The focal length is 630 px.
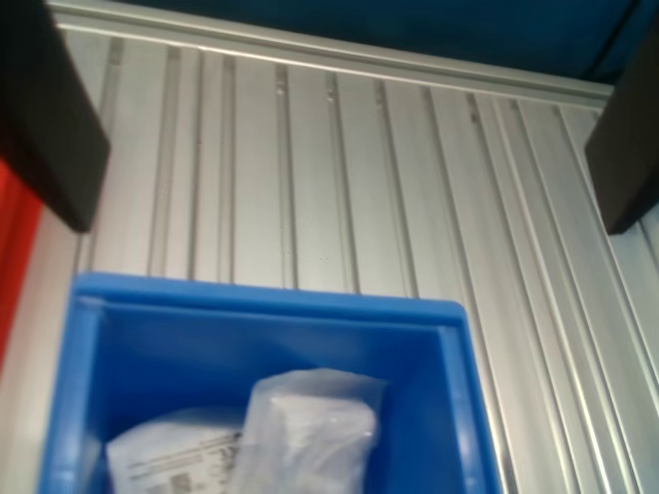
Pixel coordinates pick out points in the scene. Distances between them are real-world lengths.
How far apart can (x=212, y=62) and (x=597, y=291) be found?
326 millimetres

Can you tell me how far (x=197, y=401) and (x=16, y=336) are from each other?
4.24 inches

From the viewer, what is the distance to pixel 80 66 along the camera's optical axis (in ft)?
1.44

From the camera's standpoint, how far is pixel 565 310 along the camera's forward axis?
16.98 inches

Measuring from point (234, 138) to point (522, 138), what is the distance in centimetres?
23.7

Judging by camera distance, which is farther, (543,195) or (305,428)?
(543,195)

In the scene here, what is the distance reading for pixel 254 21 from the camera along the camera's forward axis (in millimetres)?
545

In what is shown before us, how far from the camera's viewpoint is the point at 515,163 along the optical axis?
0.50 m

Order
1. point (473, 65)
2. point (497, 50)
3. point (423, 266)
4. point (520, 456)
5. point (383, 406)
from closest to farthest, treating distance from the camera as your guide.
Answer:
point (383, 406) → point (520, 456) → point (423, 266) → point (473, 65) → point (497, 50)

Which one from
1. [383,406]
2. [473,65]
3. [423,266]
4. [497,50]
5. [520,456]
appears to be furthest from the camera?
[497,50]

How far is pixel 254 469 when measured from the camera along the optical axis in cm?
28.4

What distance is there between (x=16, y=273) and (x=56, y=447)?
168 mm

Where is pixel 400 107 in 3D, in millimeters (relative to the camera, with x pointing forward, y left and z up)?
(498, -55, 105)

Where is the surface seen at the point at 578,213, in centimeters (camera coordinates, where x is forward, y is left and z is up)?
(48.5, -19.0, 2.1)

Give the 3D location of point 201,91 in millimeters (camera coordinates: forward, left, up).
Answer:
(455, 93, 108)

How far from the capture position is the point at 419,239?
432 millimetres

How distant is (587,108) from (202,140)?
13.51 inches

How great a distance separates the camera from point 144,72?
449mm

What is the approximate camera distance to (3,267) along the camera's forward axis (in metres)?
0.33

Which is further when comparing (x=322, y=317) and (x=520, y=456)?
(x=520, y=456)

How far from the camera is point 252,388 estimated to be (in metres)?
0.29

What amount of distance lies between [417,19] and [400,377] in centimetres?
39.3

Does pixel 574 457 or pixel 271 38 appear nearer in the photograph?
pixel 574 457
